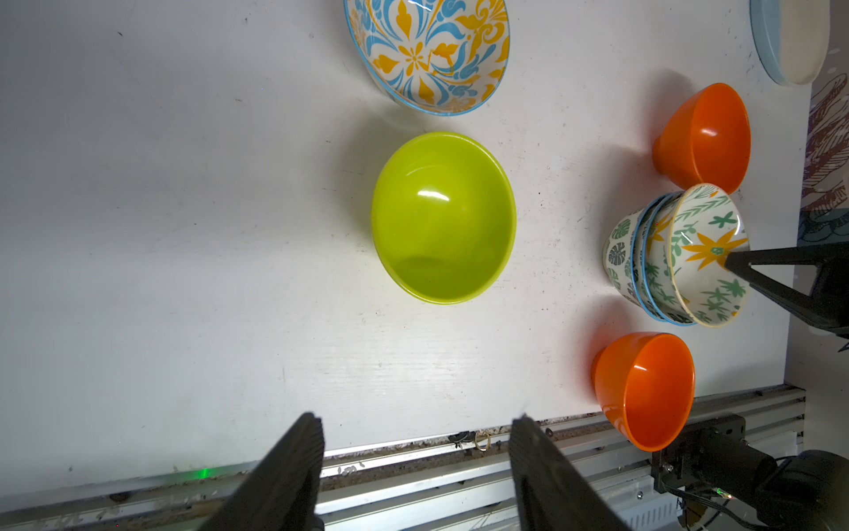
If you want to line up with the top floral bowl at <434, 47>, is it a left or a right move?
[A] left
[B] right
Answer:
B
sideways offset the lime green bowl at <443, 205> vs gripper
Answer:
Right 2.0 centimetres.
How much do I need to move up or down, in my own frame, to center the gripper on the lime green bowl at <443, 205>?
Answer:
Up 1.4 centimetres.
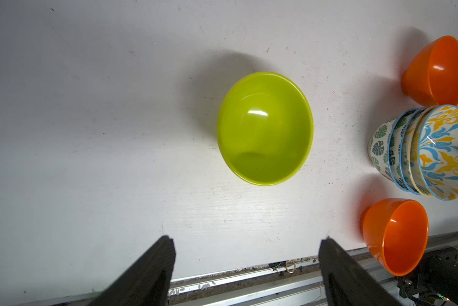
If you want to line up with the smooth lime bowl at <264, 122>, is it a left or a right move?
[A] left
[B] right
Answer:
B
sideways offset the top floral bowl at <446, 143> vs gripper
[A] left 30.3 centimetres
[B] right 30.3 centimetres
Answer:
B
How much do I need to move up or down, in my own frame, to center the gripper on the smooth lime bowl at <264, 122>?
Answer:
Up 0.9 centimetres.
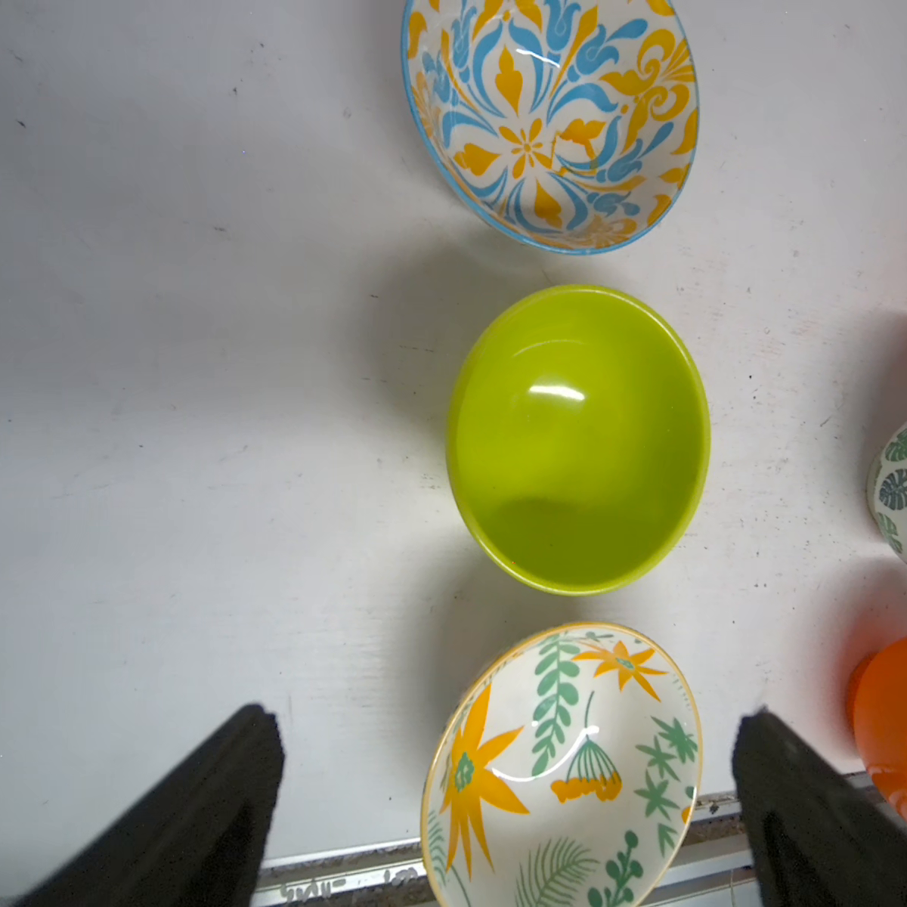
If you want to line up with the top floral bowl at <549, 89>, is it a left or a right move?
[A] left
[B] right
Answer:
B
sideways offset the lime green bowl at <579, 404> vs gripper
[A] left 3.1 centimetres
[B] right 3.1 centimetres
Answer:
B
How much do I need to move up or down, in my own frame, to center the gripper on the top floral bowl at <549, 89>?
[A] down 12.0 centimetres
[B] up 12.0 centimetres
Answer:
B
